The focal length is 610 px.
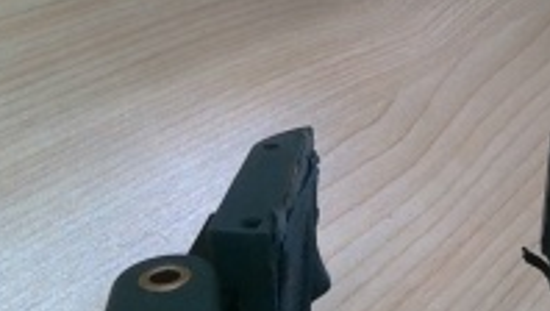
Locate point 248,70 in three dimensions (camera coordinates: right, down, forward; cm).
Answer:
(-0.7, -2.6, 19.1)

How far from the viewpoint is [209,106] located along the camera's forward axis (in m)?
0.182

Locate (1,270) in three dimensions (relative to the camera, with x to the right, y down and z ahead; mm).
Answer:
(-63, 27, 152)

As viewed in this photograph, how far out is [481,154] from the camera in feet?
0.649

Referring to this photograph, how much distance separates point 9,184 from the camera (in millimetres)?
161

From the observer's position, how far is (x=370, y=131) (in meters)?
0.191

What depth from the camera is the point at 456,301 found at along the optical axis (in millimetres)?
173

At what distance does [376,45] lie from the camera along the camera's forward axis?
20.7 centimetres

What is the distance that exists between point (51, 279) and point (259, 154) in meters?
0.079

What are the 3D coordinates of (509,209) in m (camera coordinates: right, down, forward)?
(0.078, 0.018, 0.191)

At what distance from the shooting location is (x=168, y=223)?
0.165m

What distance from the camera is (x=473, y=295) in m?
0.175

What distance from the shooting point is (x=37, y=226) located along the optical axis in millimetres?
158

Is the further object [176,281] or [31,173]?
[31,173]

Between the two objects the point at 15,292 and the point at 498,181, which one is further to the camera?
the point at 498,181

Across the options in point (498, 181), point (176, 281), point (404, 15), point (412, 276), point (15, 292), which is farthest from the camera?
point (404, 15)

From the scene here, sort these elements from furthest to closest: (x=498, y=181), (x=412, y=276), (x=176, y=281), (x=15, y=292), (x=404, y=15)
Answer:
(x=404, y=15) → (x=498, y=181) → (x=412, y=276) → (x=15, y=292) → (x=176, y=281)

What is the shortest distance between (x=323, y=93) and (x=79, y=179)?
7.6cm

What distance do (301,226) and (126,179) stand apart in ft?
0.281

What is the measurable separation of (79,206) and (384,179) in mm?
86

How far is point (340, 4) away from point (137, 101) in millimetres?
79

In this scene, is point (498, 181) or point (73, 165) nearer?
point (73, 165)
